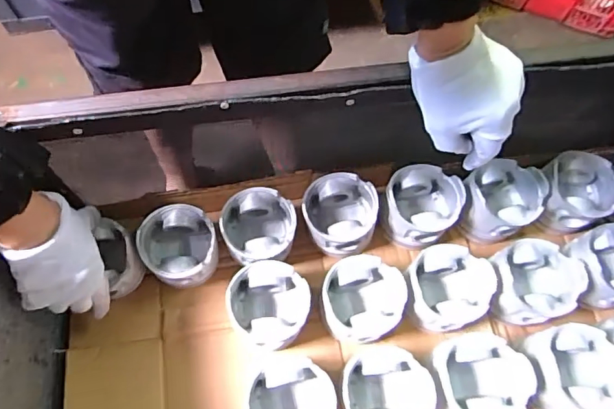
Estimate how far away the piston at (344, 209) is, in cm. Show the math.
Edges: (339, 171), (339, 257)
True size ~ 11.3 cm
Size in the image = 257 - 171 = 86 px
Focal length ~ 470 px
Distance = focal length * true size / size in the image = 470 * 11.3 / 86 = 61.8 cm
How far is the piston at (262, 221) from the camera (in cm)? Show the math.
Edges: (254, 187), (254, 262)
True size ~ 9.9 cm
Size in the image = 262 - 187 = 75 px
Distance = focal length * true size / size in the image = 470 * 9.9 / 75 = 62.0 cm
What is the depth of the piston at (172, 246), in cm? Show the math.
Edges: (177, 203), (177, 288)
True size ~ 10.9 cm
Size in the image = 288 - 203 = 85 px
Distance = focal length * true size / size in the image = 470 * 10.9 / 85 = 60.3 cm
